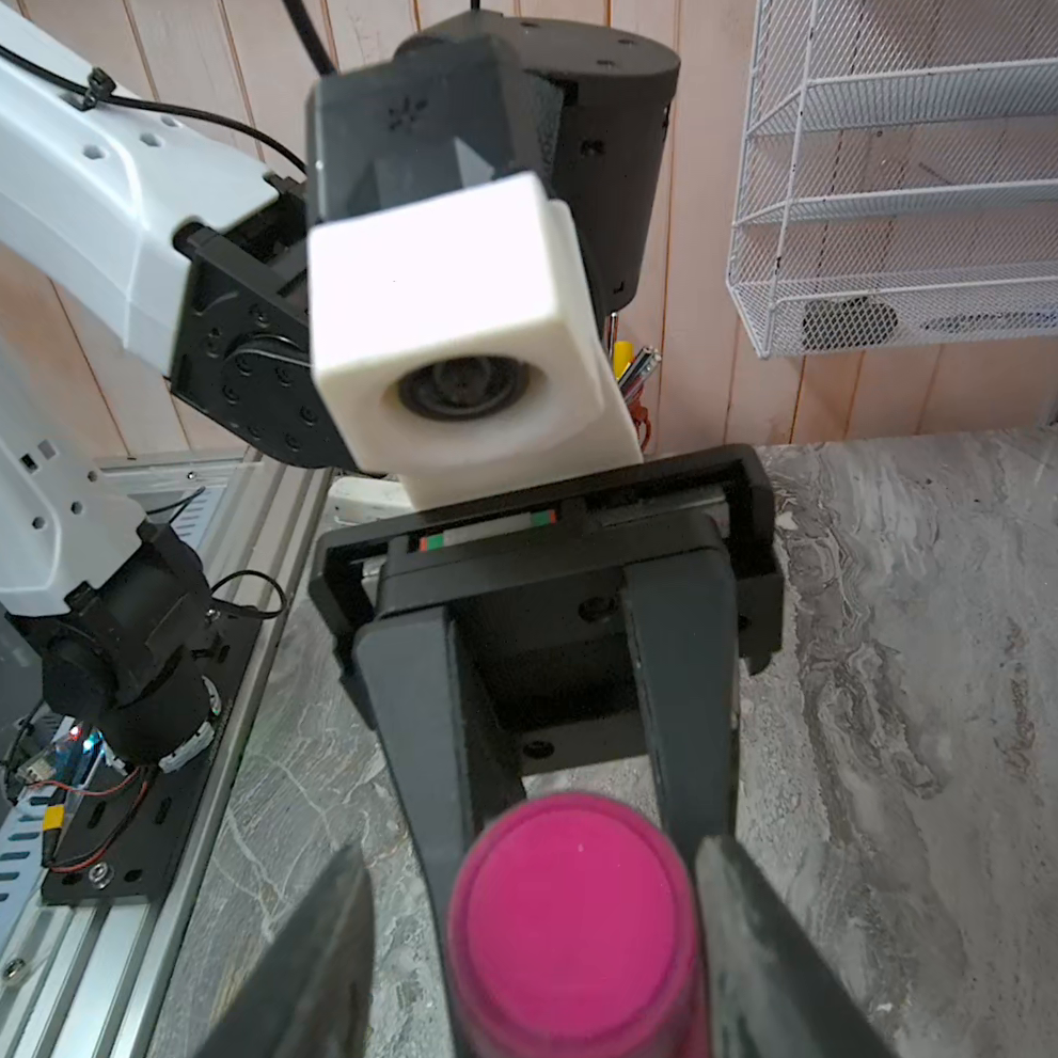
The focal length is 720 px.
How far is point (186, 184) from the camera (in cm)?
22.4
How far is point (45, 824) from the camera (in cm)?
42.4
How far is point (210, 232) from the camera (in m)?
0.22
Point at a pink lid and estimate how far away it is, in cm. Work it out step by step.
Position in the image: (571, 909)
Edges: (448, 968), (701, 954)
Span in the image = sqrt((701 - 448)**2 + (968 - 954)**2) = 253 px
Real span ~ 3.0 cm
Depth = focal length * real span / span in the image = 720 * 3.0 / 253 = 8.5 cm
